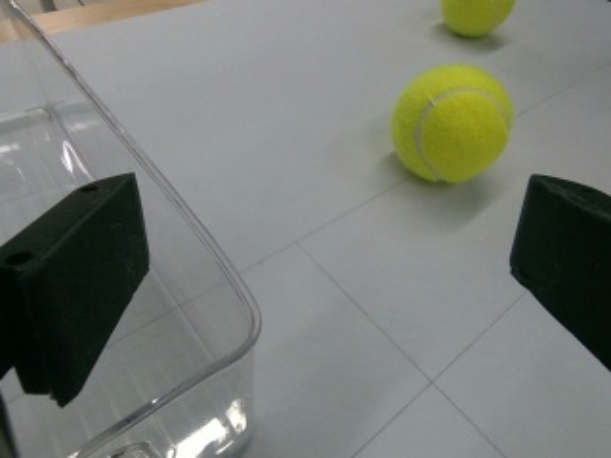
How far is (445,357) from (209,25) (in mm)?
346

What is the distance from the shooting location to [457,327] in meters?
0.188

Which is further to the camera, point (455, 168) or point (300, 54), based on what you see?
point (300, 54)

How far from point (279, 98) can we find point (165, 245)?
0.500ft

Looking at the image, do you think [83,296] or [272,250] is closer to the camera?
[83,296]

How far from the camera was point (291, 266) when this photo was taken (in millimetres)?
203

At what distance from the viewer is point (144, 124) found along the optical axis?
10.60 inches

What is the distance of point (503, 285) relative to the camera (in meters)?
0.207

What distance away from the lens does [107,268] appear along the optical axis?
80mm

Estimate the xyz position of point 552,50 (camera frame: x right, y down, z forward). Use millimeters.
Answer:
(241, -174, 402)

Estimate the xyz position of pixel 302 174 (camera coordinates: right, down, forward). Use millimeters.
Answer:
(-2, -33, 249)

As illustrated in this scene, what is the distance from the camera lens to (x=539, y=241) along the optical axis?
3.40 inches

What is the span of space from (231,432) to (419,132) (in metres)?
0.169

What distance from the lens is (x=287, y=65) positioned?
336mm

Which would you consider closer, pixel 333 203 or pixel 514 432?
pixel 514 432

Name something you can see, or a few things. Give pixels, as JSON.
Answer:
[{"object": "clear plastic tray", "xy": [186, 229]}]

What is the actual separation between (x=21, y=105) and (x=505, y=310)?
317 mm

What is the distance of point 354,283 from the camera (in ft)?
0.653
